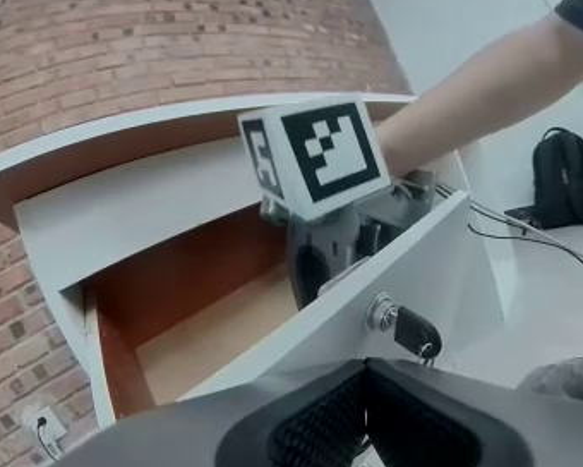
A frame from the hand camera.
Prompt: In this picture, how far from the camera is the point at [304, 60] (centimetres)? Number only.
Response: 114.7

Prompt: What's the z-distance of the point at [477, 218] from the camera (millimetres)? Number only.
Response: 640

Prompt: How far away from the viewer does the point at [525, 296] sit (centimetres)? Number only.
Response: 71.3

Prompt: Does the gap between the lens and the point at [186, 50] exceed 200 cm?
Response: No

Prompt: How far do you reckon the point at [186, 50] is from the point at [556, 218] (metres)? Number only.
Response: 1.942

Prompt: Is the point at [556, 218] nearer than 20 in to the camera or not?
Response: No

